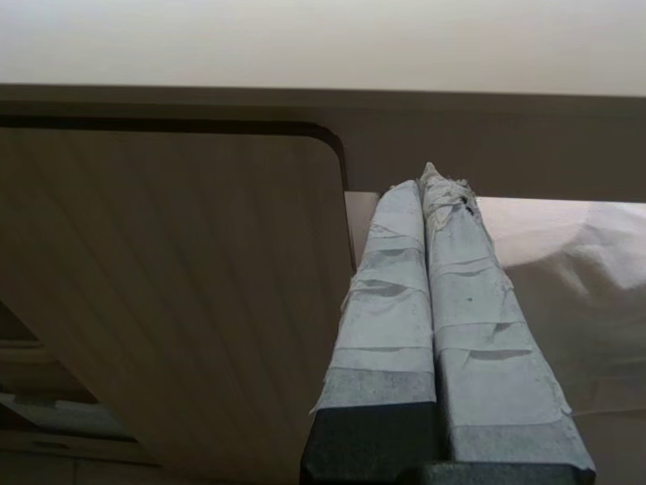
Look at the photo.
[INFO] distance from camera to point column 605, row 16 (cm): 37
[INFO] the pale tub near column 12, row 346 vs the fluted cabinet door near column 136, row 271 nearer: fluted cabinet door
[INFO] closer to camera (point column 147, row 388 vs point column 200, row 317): point column 200, row 317
